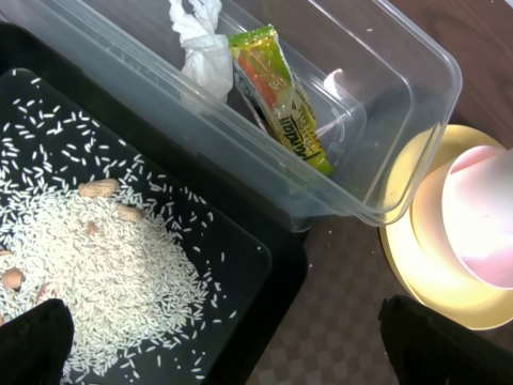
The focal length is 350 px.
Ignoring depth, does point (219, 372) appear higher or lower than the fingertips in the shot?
Lower.

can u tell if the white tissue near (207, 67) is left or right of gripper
Left.

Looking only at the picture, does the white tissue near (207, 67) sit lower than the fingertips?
No.

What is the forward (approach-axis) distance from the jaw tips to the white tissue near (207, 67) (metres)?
0.195 meters.

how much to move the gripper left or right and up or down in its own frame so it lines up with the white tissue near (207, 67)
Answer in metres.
Left by 0.011 meters, up by 0.043 meters.

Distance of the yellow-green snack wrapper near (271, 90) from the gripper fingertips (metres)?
0.219 meters.

